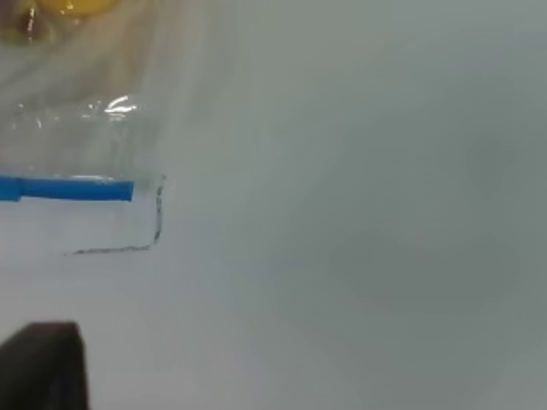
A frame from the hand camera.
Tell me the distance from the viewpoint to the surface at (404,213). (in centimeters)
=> Depth: 45.8 cm.
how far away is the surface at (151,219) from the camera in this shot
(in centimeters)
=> I'd estimate 47.7 cm.
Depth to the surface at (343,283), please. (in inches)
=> Its depth is about 17.4 in.
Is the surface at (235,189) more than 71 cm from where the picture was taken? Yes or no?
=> No.
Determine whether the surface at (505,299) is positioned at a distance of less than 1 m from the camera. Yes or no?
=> Yes.
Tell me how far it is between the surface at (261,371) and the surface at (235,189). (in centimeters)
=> Straight line: 9.2 cm.
